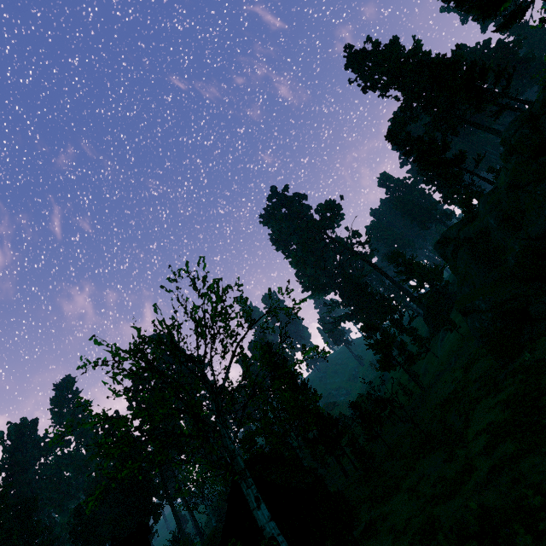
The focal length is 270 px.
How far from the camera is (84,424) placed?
984 centimetres

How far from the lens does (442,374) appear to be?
3381 centimetres

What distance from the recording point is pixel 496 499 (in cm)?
884

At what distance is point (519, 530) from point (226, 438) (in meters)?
11.0

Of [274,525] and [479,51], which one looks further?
[479,51]

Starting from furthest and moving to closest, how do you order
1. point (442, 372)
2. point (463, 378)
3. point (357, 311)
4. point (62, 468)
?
point (62, 468) > point (357, 311) > point (442, 372) > point (463, 378)

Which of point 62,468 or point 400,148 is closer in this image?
point 400,148

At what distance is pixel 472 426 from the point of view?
55.1 ft

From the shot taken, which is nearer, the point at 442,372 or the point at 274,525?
the point at 274,525

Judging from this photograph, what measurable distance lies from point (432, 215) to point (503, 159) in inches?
2039

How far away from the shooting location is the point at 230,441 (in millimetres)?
13523

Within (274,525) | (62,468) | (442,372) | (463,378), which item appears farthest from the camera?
(62,468)

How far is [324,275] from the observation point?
3095 inches

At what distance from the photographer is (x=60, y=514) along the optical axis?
2849 inches

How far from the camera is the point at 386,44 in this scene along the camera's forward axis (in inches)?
2024

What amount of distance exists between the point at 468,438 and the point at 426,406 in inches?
732

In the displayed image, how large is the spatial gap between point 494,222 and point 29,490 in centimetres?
12746

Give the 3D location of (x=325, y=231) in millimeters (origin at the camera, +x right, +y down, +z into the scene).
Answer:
(14114, -11130, 73438)

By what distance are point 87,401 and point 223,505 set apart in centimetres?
8132

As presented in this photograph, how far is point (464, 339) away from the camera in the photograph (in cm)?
3466

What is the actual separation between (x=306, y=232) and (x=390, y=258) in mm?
22051

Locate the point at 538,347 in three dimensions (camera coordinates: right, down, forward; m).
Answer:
(16.67, 4.68, 17.12)

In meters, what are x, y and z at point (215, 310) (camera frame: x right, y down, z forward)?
(-2.85, 1.84, 13.51)
